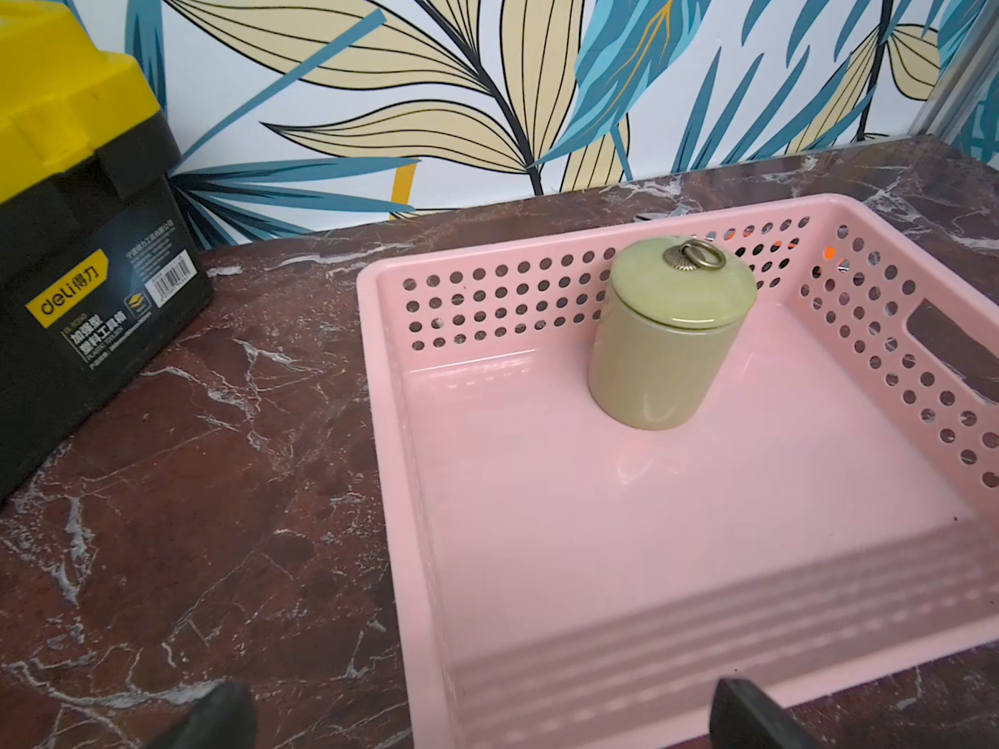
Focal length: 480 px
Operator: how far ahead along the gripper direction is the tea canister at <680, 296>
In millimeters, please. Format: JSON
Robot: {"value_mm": 193}
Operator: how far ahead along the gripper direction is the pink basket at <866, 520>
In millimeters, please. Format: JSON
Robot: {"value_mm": 164}
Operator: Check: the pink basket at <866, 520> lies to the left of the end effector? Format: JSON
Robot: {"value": false}
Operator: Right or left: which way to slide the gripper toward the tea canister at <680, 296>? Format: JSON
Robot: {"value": "right"}
